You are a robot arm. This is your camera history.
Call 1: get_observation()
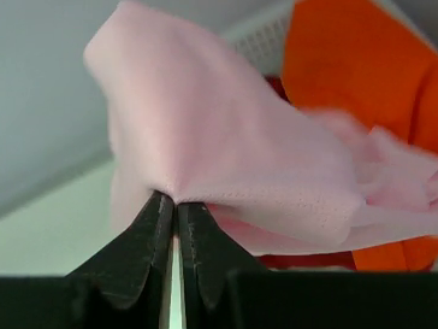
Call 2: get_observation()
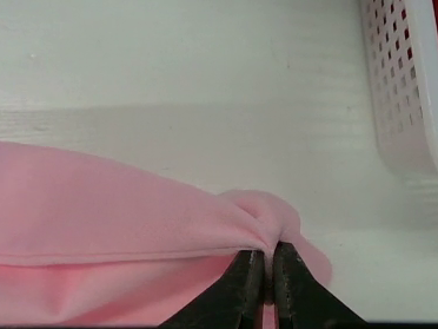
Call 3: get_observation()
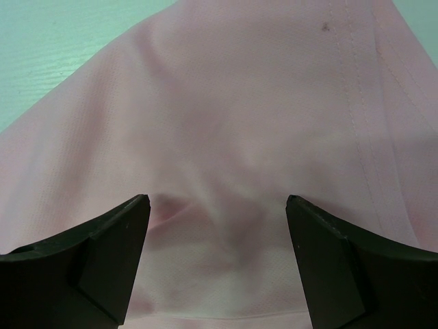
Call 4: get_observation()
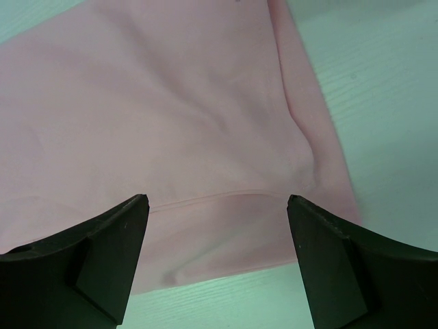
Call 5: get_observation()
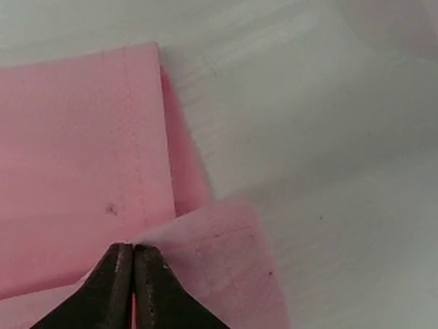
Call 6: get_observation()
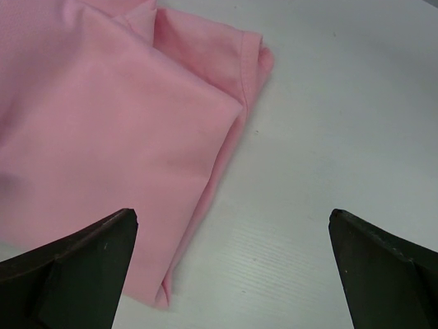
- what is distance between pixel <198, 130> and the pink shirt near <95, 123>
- The distance is about 6.6 centimeters.
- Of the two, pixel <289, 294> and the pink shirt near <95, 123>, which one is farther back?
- Pixel <289, 294> lies farther out.
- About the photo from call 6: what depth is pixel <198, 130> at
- Somewhere near 22.0 centimeters.
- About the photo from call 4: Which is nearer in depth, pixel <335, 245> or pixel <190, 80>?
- Closer: pixel <335, 245>
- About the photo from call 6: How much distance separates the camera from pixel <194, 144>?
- Its depth is about 22.1 centimeters.
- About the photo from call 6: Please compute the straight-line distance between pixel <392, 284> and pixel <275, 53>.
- Roughly 24.4 centimeters in a straight line.
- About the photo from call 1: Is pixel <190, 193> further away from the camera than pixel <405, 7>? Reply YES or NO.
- NO
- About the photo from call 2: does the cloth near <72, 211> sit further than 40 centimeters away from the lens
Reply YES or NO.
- NO
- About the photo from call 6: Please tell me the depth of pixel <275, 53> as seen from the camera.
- Looks like 29.1 centimeters.
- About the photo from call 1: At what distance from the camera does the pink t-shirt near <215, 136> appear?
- The pink t-shirt near <215, 136> sits about 15.3 centimeters away.
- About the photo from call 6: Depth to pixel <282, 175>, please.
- About 27.1 centimeters.
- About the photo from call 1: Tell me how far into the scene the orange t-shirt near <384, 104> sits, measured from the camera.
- About 42.5 centimeters.
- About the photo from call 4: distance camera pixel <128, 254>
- Estimated at 11.8 centimeters.
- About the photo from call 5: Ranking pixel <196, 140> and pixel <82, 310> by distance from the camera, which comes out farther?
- Pixel <196, 140>, I'd say.
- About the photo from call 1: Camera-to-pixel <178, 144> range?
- 14.3 centimeters.
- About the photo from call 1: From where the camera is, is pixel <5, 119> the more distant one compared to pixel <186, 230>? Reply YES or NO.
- YES
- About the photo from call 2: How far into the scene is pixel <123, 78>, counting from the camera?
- Roughly 26.9 centimeters from the viewpoint.
